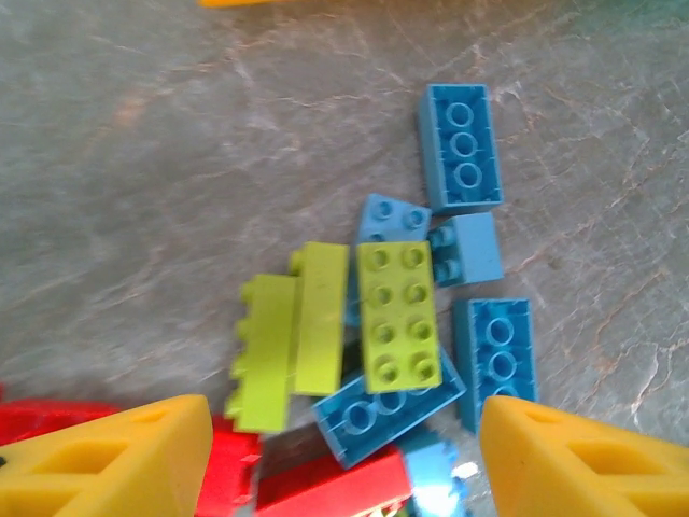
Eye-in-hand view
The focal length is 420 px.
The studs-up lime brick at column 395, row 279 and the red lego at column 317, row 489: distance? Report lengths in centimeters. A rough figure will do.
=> 9 cm
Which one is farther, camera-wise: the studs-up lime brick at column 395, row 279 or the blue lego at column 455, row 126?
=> the blue lego
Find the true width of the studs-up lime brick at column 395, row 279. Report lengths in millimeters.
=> 32 mm
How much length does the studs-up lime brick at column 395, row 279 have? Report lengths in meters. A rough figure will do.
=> 0.06 m
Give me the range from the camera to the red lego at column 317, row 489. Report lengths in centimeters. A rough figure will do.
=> 17 cm
